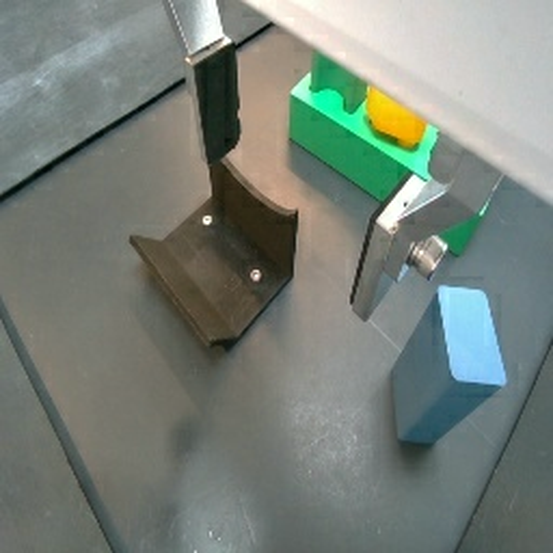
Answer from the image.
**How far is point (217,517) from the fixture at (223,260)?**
My estimate is 17 centimetres.

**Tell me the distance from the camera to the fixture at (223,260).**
The depth is 34 centimetres.

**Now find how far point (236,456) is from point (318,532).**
Around 7 centimetres.

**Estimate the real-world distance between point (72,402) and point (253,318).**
About 17 centimetres.

